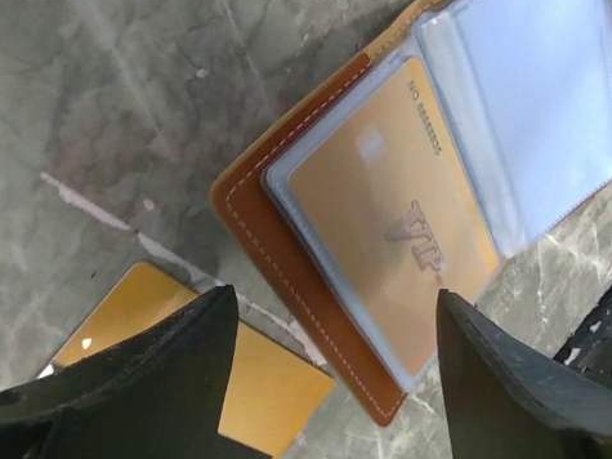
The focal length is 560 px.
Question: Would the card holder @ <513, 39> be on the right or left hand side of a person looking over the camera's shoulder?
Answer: right

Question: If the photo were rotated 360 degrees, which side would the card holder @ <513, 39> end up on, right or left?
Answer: right

